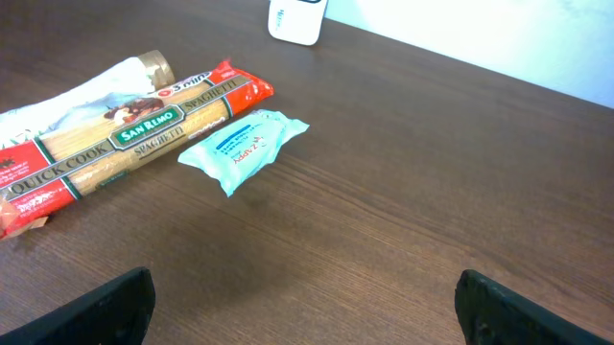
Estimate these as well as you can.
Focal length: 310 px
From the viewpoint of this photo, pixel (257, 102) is 0.412 metres away.
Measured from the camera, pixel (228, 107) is 0.378 metres away.
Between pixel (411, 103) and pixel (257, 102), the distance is 0.236 metres.
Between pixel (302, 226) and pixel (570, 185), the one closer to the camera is pixel (302, 226).
